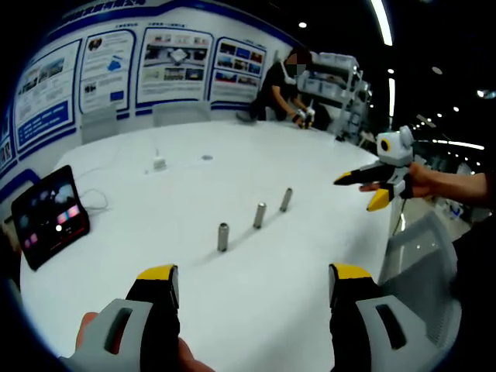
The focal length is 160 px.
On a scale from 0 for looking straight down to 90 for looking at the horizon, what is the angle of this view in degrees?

About 58°

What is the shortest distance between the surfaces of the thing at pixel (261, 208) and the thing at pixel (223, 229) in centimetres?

About 7.3 centimetres

